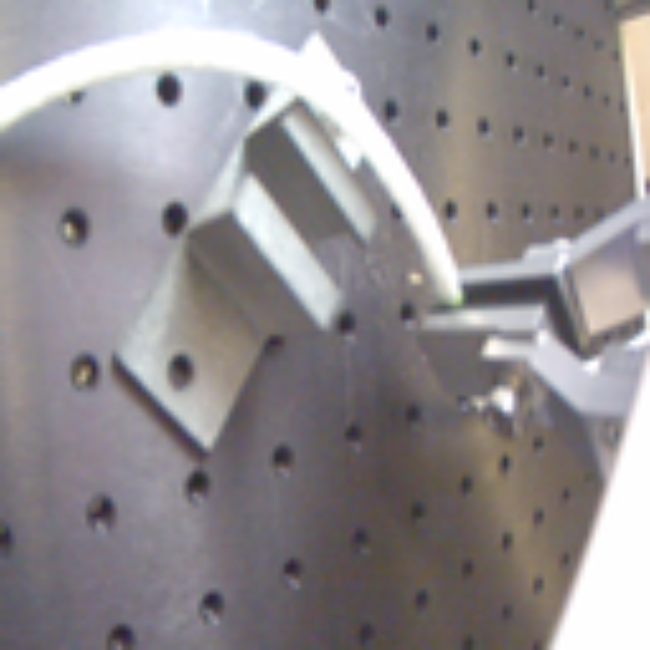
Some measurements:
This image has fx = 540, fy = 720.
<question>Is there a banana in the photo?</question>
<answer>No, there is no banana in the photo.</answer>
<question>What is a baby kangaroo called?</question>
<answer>A joey</answer>
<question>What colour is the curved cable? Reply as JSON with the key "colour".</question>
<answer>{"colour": "white"}</answer>
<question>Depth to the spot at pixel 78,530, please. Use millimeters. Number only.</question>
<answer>110</answer>
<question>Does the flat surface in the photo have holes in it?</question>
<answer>Yes, the surface has many holes in it.</answer>
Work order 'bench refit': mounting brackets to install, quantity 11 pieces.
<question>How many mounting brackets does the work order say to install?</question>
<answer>The work order says to install 11 pieces.</answer>
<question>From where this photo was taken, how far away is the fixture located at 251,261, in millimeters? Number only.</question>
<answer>113</answer>
